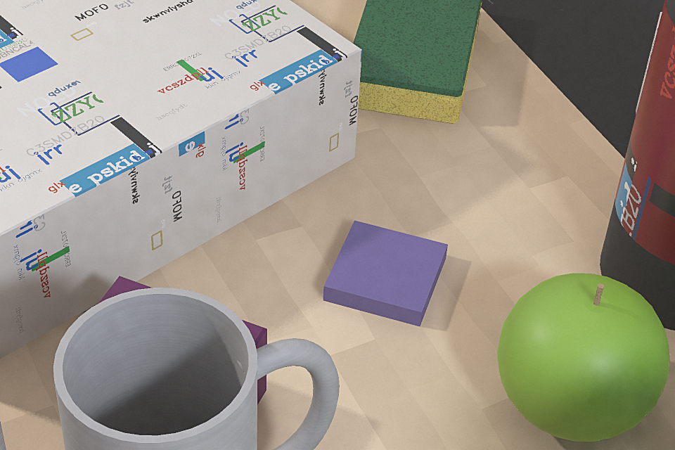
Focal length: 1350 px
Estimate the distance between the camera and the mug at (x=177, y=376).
About 50.9 cm
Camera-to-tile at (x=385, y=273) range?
About 62.7 cm
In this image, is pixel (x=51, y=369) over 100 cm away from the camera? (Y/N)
N
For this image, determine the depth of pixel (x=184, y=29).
About 65.5 cm
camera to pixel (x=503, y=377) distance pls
About 56.0 cm
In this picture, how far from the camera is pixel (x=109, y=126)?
About 60.0 cm
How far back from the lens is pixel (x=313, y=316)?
About 61.9 cm
